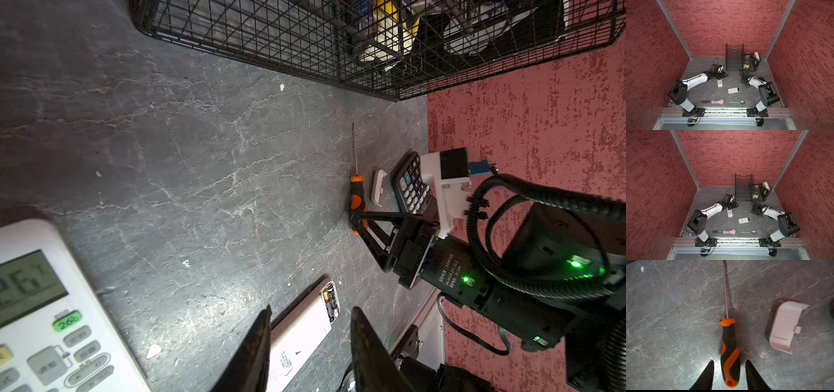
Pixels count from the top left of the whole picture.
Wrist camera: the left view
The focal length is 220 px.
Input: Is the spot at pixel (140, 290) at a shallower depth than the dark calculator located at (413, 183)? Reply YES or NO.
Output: YES.
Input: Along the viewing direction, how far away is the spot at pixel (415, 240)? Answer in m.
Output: Around 0.235 m.
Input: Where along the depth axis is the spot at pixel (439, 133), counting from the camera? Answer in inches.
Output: Around 23.1 in.
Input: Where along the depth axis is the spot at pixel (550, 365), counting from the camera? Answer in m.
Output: Around 0.509 m.
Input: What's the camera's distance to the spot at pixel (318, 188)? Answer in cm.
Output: Around 27.8 cm.
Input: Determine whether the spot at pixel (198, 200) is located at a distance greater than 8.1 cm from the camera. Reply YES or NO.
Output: YES.
